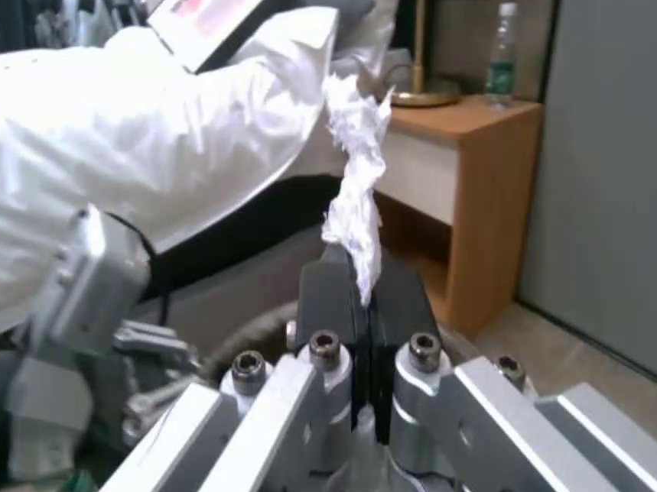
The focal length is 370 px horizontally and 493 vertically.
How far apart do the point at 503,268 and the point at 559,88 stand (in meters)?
0.373

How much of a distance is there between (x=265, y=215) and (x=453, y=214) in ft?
1.605

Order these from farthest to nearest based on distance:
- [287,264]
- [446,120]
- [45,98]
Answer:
[287,264]
[446,120]
[45,98]

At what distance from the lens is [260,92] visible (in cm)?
88.8

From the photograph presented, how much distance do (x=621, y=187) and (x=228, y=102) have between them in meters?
0.933

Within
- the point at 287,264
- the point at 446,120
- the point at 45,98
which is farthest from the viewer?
the point at 287,264

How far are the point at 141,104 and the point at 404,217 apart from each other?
914 millimetres

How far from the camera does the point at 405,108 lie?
39.35 inches

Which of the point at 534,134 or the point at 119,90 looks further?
the point at 534,134

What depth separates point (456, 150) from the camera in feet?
2.712

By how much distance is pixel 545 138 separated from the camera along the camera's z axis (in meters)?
1.000

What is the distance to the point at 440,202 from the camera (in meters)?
0.908

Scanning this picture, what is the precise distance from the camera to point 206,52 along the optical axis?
877 mm

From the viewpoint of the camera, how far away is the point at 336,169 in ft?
3.638

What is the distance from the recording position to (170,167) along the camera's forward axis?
80.3 centimetres

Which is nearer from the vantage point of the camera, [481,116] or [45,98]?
[45,98]

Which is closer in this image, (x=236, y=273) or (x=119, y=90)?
(x=119, y=90)

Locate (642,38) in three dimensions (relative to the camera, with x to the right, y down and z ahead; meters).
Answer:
(0.652, -0.324, 0.789)

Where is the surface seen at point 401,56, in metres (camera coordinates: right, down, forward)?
(0.224, -0.442, 1.163)

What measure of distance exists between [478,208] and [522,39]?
1.257 feet

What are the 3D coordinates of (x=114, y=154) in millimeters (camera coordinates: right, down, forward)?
(-438, -140, 748)

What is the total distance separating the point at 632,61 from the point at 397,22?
625mm

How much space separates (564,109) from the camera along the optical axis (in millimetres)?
946
